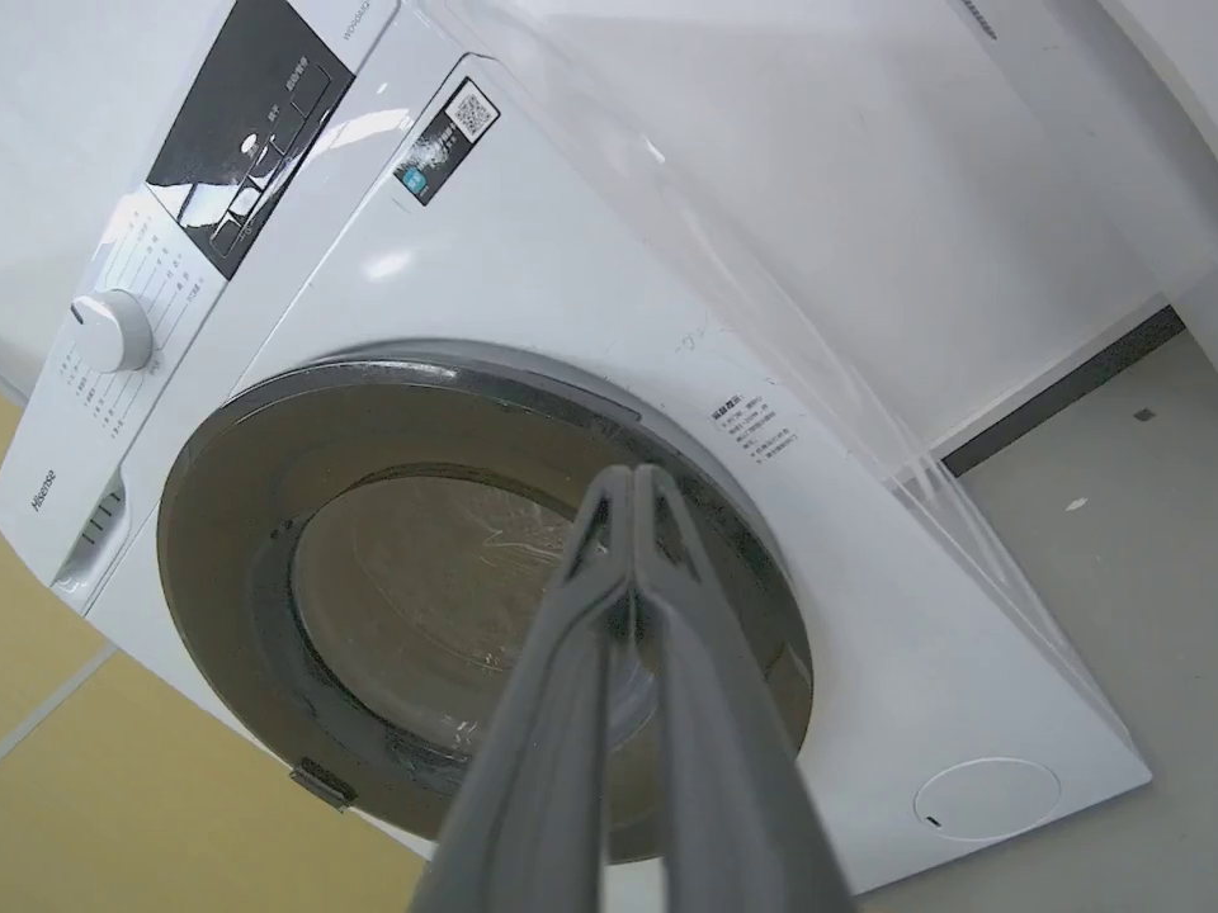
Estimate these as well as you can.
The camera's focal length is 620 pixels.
How far should the jaws open to grab the round white knob (inches)? A rough figure will do.

2

What is the depth value of the round white knob (inches)? A rough figure will do.

17

